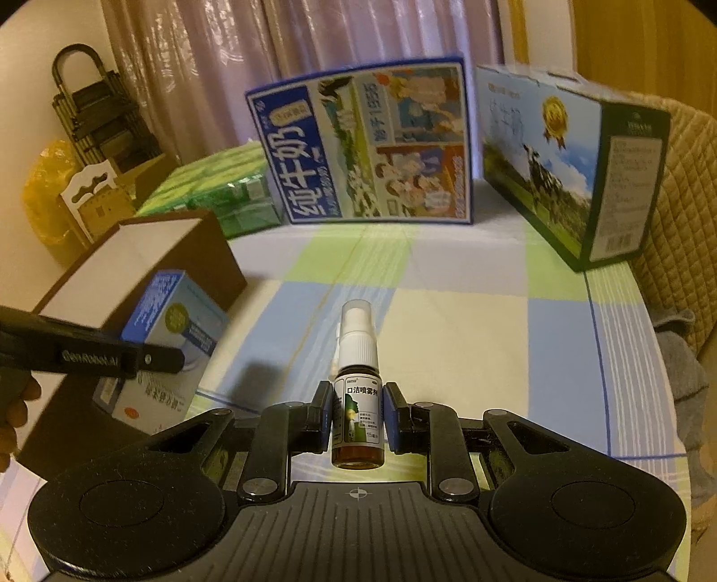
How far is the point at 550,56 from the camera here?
0.428m

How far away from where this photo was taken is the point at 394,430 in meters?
0.094

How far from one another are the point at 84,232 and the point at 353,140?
52.83 inches

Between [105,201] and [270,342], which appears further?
[105,201]

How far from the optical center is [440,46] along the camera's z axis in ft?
3.096

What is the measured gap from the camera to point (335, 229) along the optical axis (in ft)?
1.589

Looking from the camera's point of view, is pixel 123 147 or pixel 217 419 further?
pixel 123 147

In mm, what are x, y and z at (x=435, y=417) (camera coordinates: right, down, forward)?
(22, 30, 88)

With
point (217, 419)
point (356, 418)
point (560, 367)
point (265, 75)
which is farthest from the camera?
point (265, 75)

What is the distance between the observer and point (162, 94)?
1281mm

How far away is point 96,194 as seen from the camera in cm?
107.2

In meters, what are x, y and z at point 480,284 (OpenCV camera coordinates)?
(0.136, -0.026, 0.352)

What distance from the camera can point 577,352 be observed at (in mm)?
266

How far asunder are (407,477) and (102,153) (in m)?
1.940

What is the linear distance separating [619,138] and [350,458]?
343 mm

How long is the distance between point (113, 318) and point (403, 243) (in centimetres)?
35.0

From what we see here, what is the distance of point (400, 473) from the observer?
8.30 inches

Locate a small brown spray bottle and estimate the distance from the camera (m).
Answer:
[357, 403], 0.119 m
